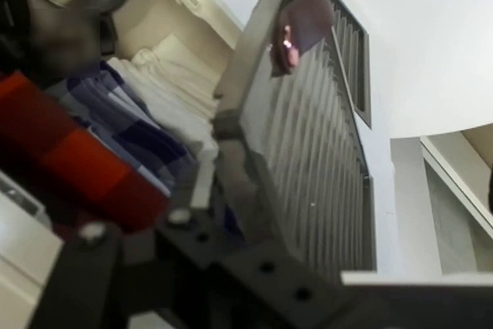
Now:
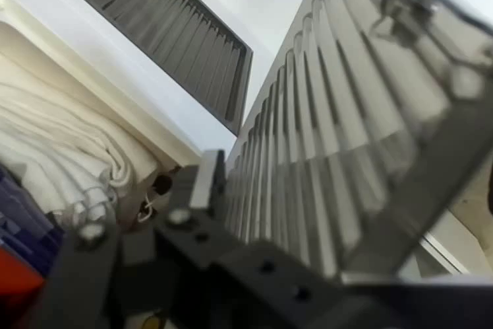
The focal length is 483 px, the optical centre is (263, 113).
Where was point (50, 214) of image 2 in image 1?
hidden
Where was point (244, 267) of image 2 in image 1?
on the gripper
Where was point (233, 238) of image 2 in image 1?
on the gripper
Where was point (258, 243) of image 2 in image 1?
on the gripper
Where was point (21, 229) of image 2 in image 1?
hidden
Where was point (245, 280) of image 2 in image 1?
on the gripper
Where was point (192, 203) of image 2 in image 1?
on the gripper
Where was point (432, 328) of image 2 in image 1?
on the gripper
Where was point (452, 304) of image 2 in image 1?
on the gripper
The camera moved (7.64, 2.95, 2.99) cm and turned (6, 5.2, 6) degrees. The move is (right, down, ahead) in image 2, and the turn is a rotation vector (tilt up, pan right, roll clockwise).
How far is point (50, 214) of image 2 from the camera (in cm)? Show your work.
In image 1: hidden, so can't triangulate
Estimated depth ≈ 30.1 cm
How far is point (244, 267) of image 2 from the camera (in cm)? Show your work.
In image 1: it moves with the camera, so can't triangulate
Estimated depth ≈ 9.2 cm
